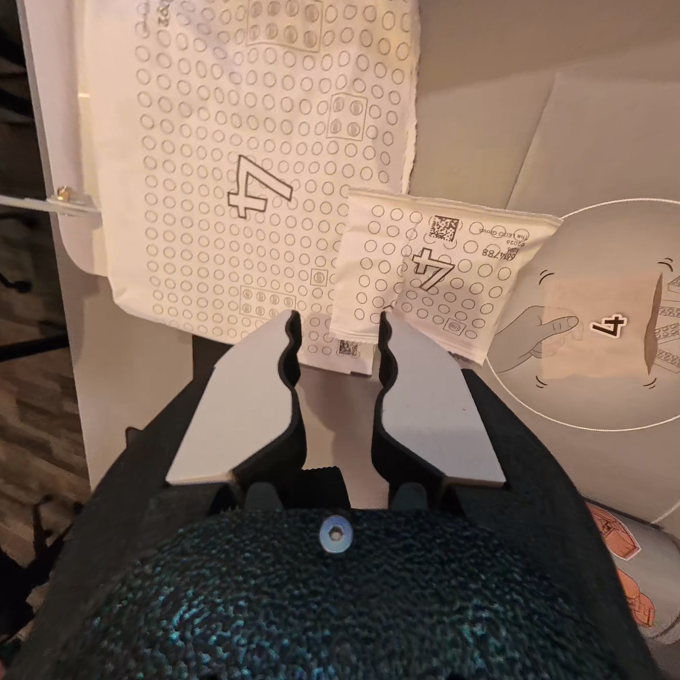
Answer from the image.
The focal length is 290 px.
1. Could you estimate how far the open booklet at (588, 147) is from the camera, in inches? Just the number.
4.9
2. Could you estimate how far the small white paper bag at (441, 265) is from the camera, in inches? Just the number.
4.8
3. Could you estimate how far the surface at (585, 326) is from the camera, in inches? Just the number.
5.5
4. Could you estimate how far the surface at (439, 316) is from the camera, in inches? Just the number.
5.2
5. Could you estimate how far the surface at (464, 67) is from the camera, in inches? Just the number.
5.2
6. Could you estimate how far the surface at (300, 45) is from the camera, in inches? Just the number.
5.1
